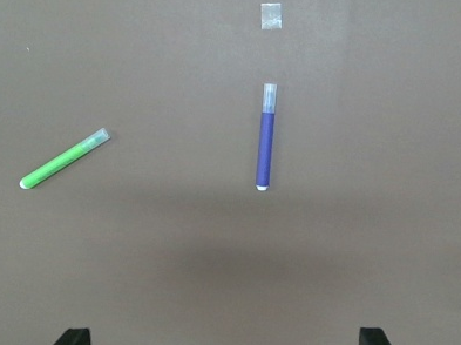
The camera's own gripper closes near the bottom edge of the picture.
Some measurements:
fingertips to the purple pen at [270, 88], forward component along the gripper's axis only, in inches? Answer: 15.9
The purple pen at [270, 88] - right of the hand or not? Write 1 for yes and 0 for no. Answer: 1
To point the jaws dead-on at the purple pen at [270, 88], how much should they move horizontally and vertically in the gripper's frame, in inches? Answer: right 1.1, then up 4.8
